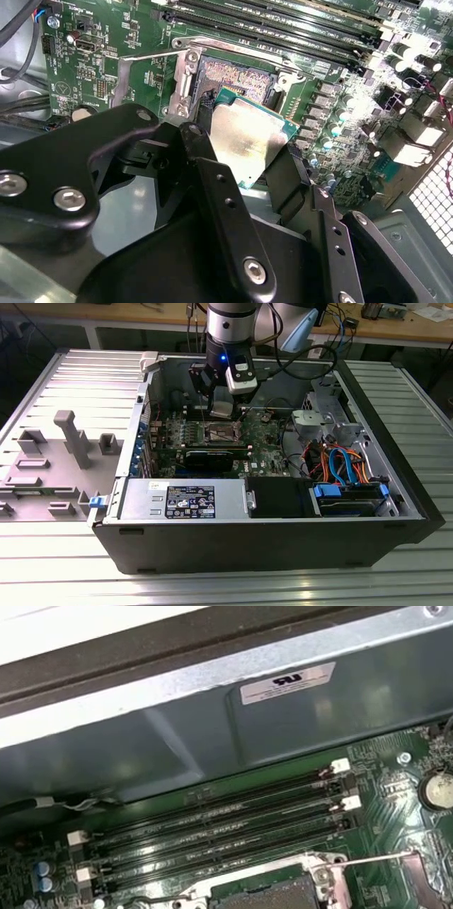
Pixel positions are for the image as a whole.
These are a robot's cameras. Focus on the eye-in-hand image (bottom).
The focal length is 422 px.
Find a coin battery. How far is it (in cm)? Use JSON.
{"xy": [439, 788], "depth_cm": 23.3}
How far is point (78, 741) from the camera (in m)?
0.131
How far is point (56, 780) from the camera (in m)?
0.173
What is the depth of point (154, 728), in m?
0.137
